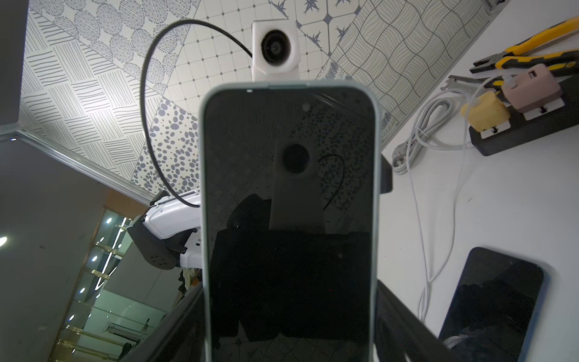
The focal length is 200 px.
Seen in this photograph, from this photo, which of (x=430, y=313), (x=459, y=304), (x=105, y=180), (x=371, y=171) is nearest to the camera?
(x=371, y=171)

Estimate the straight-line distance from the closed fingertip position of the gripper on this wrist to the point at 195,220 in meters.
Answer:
0.33

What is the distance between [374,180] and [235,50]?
613 millimetres

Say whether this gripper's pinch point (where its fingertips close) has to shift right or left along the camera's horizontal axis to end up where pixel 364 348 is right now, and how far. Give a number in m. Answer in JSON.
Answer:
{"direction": "right", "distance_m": 0.032}

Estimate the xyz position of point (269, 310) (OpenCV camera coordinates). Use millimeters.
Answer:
(-8, 54, 88)

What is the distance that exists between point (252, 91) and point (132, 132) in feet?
2.46

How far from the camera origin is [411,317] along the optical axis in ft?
0.23

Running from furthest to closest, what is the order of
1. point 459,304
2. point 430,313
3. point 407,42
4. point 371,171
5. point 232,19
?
point 407,42 → point 232,19 → point 430,313 → point 459,304 → point 371,171

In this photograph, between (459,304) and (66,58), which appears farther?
(66,58)

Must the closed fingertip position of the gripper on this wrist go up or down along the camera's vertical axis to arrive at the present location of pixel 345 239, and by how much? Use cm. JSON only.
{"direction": "up", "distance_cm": 2.6}

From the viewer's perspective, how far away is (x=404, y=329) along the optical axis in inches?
2.61

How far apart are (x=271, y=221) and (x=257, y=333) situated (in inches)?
1.85

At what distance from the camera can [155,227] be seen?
14.52 inches

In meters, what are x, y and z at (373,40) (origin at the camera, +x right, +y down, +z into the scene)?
(0.244, -0.360, 0.572)

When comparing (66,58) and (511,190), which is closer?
(511,190)

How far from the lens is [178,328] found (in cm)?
6.9

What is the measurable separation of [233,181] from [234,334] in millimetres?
63

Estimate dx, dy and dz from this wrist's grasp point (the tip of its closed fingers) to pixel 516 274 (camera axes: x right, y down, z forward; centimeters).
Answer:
(27.4, 5.8, 14.6)

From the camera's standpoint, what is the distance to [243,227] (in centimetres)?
8.6

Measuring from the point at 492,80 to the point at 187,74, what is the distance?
2.362 ft

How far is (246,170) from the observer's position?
0.08 metres

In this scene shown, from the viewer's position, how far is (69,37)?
0.54m

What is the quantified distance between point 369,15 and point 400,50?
0.13 meters

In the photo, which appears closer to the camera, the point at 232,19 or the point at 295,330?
the point at 295,330

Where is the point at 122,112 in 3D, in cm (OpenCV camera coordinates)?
(-50.5, -18.4, 62.1)

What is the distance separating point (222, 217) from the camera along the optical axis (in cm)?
8.5

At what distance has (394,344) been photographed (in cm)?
7.2
